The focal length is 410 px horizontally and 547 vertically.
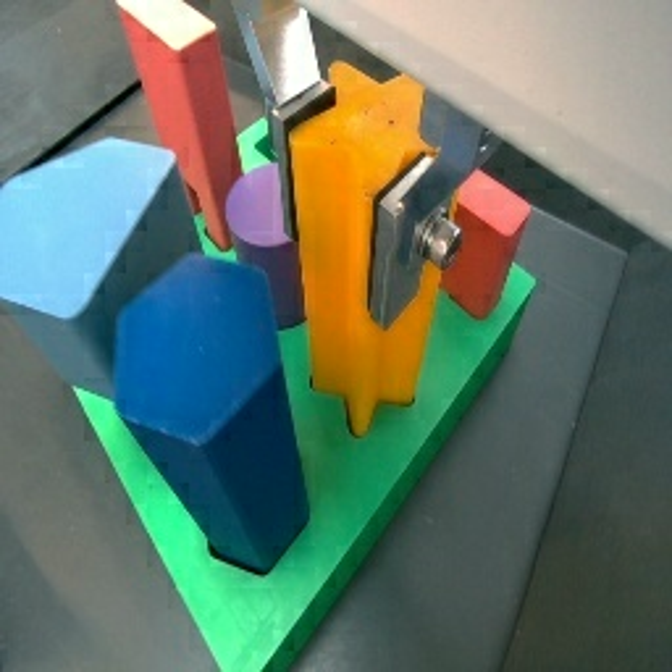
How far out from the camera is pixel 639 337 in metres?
0.258

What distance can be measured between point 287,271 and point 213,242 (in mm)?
89

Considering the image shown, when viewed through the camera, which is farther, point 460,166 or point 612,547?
point 612,547

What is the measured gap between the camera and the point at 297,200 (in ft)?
0.468

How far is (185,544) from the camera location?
186 millimetres

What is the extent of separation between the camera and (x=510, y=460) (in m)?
0.250

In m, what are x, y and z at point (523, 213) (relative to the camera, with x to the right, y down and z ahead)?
(0.099, -0.047, 0.207)

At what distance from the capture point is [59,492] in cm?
25.5

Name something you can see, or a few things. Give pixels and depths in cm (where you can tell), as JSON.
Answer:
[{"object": "paler blue block", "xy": [93, 224], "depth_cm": 14.1}, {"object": "dark blue hexagonal column", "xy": [227, 408], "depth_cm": 10.4}, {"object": "board", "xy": [395, 502]}]

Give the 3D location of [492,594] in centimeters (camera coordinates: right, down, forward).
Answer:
(8.8, 10.4, 21.8)

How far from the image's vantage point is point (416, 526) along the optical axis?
0.236 metres

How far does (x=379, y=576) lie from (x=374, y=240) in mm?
154

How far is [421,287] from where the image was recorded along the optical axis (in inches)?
6.33

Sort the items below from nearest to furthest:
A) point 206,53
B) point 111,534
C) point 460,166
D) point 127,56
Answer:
point 460,166
point 206,53
point 111,534
point 127,56

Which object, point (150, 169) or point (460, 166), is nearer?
point (460, 166)

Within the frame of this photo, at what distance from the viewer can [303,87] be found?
5.44 inches

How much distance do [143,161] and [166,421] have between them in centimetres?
9.1

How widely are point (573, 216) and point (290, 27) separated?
11.40 inches
